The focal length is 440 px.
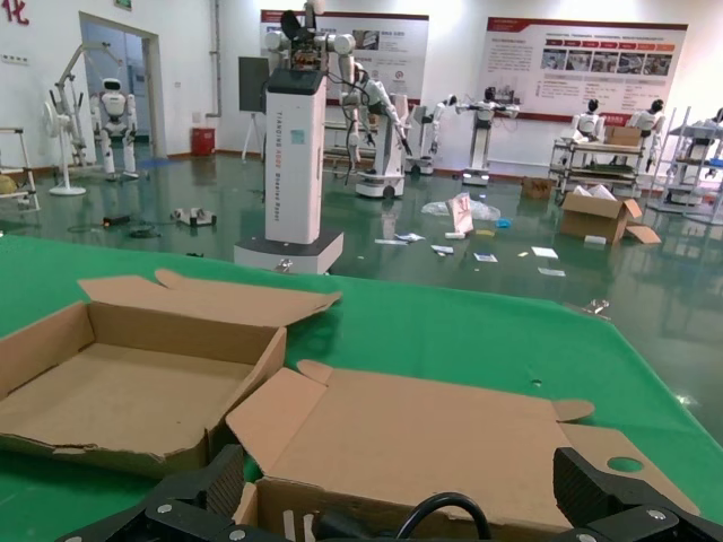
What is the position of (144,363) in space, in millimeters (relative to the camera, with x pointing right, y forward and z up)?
(-250, 499, -102)

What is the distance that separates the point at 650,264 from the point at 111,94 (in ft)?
19.69

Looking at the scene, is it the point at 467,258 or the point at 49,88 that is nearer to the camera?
the point at 467,258

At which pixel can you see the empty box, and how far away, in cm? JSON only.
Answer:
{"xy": [124, 395], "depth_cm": 44.2}

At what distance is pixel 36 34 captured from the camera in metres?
4.73

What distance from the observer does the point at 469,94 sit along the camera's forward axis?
6.22 m

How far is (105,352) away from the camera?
1.676 ft

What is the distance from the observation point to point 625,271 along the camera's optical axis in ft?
11.85

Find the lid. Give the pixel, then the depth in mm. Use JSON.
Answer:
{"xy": [452, 435], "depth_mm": 386}

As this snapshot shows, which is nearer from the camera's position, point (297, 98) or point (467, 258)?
point (297, 98)

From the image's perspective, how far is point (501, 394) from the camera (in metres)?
0.48

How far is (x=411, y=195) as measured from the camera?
232.33 inches

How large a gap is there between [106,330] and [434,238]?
3711mm

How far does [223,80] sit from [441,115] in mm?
3466

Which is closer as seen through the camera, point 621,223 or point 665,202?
point 621,223

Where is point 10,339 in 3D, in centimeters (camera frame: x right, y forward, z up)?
(-34.6, 42.8, -6.4)

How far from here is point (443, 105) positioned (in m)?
6.11

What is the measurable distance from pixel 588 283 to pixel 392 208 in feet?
8.06

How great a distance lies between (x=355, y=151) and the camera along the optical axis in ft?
18.20
